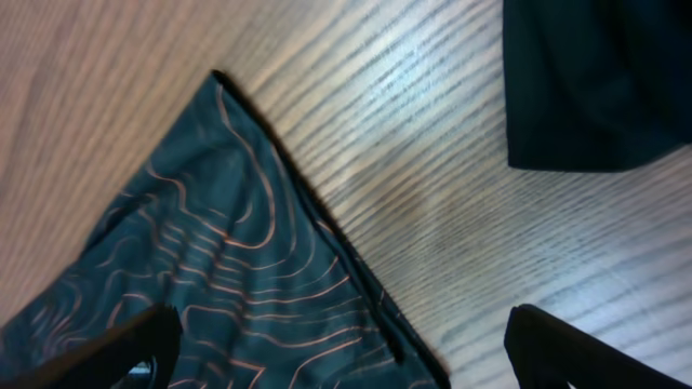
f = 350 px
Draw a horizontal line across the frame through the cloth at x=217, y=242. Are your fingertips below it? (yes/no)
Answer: Yes
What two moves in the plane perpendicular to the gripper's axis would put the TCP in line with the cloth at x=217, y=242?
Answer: Left 0.076 m / down 0.044 m
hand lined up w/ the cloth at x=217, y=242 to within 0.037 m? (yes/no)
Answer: No
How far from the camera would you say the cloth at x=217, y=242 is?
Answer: 0.212 m
